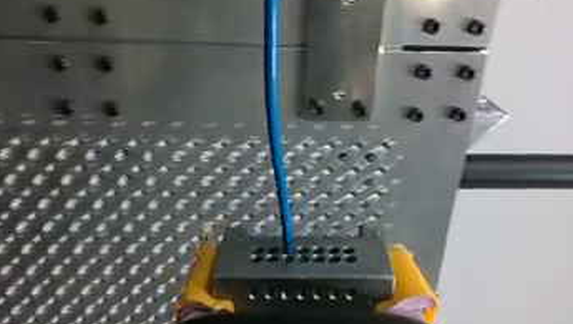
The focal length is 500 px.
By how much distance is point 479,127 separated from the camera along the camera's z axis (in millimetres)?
381

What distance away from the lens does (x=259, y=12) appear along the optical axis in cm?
32.6

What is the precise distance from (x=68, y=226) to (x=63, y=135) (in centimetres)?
7.5

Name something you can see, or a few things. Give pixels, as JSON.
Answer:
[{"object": "blue cable", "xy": [274, 100]}, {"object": "dark connector", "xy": [304, 266]}]

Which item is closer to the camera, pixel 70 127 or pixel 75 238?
pixel 70 127

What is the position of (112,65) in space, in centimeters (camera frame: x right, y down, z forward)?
(-11.4, -6.3, 33.5)

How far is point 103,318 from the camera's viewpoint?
42.3 cm

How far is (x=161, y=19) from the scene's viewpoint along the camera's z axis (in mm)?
326

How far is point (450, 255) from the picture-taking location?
1.474 feet

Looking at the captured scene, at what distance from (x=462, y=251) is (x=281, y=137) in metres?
0.21

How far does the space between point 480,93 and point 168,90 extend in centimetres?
24.0

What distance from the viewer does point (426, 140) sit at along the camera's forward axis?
0.37m

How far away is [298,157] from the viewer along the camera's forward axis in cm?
36.8

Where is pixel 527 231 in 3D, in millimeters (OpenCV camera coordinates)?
(216, 63, 443)

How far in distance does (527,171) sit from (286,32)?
23.7 centimetres

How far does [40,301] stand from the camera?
413 millimetres

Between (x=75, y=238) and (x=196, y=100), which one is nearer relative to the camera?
(x=196, y=100)
